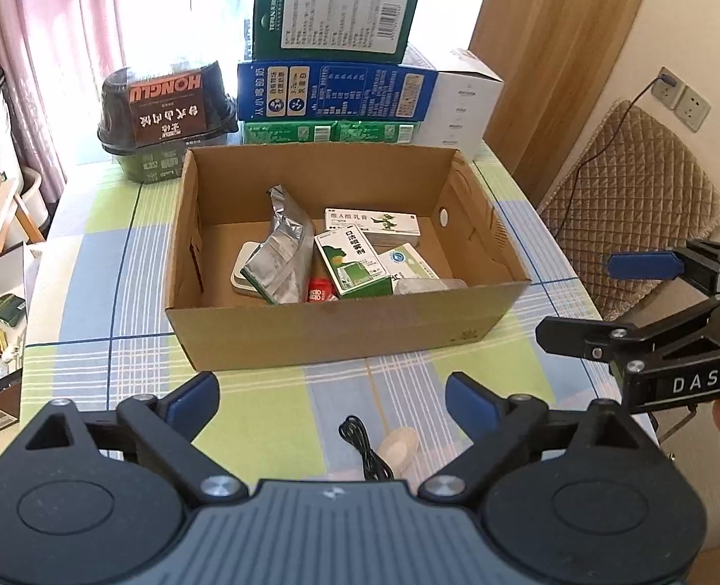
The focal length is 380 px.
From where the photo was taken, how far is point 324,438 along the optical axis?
0.335 metres

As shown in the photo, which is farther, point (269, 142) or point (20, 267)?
point (20, 267)

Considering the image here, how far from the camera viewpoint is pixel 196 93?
0.394m

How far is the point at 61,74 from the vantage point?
2.760 ft

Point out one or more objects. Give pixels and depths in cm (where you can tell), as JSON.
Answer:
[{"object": "thin black cable", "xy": [364, 447]}, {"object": "pale little spoon", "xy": [400, 444], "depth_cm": 33.6}, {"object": "cardboard box", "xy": [341, 326], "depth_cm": 31.5}, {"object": "crinkly foil bag", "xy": [282, 254], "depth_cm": 33.5}, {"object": "desk", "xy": [84, 285], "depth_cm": 36.7}]

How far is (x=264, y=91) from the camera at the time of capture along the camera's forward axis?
413 millimetres

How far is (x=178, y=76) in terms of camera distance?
14.55 inches

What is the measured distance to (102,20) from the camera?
76.9 cm

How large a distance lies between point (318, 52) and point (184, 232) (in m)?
0.265

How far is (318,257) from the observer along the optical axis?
1.423 feet

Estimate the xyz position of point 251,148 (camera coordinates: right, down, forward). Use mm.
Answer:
(-110, -149, 368)

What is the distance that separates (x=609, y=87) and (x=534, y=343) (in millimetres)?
774

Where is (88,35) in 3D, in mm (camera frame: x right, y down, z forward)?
(-854, -828, 785)

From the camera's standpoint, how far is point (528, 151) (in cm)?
84.1

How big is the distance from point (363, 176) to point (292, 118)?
13.0 cm

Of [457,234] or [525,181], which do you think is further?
[525,181]

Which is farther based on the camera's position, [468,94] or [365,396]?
[468,94]

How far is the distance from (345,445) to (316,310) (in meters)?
0.138
